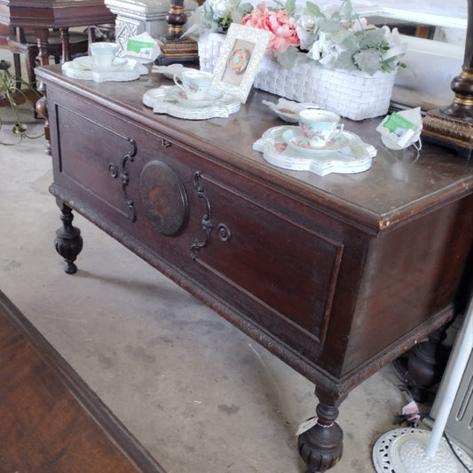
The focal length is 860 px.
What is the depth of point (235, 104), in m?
2.192
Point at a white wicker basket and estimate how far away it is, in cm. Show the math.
Location: (314, 82)
Edge pixels: (199, 52), (389, 102)
Size in the image = √((389 - 199)² + (102 - 52)²) = 196 px
Physical size ≈ 49.8 cm
Depth = focal length × physical size / size in the image = 860 × 49.8 / 196 = 218.5 cm
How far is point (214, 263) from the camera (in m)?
2.103
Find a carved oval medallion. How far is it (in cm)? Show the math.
Location: (163, 198)
Edge pixels: (152, 161), (174, 234)
Size in the image = √((174 - 152)² + (234 - 161)²) = 76 px
Physical size ≈ 19.4 cm
Depth = focal length × physical size / size in the image = 860 × 19.4 / 76 = 219.5 cm
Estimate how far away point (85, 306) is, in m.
2.732
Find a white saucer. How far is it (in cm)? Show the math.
Location: (307, 149)
Edge pixels: (282, 137), (345, 146)
Size in the image = √((345 - 282)² + (146 - 137)²) = 64 px
Physical size ≈ 14.4 cm
Depth = focal length × physical size / size in the image = 860 × 14.4 / 64 = 193.5 cm
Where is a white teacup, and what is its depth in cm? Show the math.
Location: (319, 127)
Edge pixels: (299, 122), (341, 131)
Size in the image = √((341 - 299)² + (131 - 122)²) = 43 px
Physical size ≈ 9.5 cm
Depth = focal length × physical size / size in the image = 860 × 9.5 / 43 = 190.0 cm
